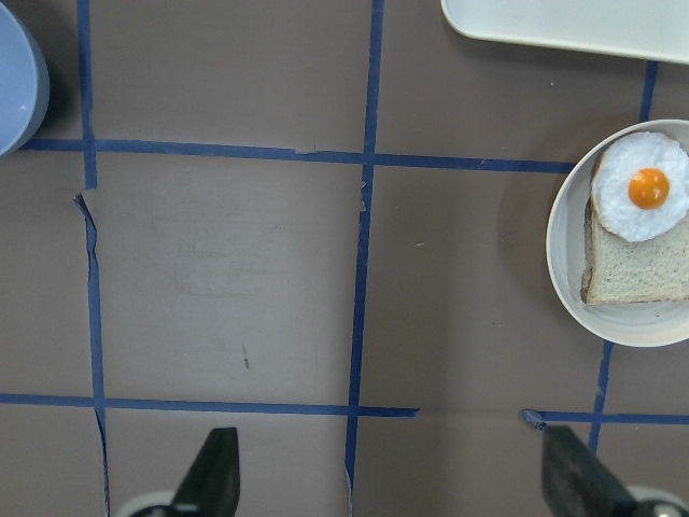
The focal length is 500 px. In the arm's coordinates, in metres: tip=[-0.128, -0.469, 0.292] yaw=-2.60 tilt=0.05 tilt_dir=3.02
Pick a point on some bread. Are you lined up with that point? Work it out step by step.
Bread: pixel (626, 271)
Where the gripper would land: (350, 277)
Error right in the picture ≈ 0.243 m
Error up in the picture ≈ 0.002 m
Picture right, in the arm's axes = (cos(yaw), sin(yaw)) = (cos(-2.60), sin(-2.60)) = (-0.857, -0.516)
Picture up, in the arm's axes = (-sin(yaw), cos(yaw)) = (0.516, -0.857)
Move = error right * picture right + error up * picture up = 0.243 * (-0.857, -0.516) + 0.002 * (0.516, -0.857) = (-0.207, -0.127) m
Goal = tip + move = (-0.128, -0.469) + (-0.207, -0.127) = (-0.335, -0.596) m
Distance to move = sqrt((-0.207)^2 + (-0.127)^2) = 0.243 m
Lined up (within 0.02 m)? 0.243 >= 0.02, so no
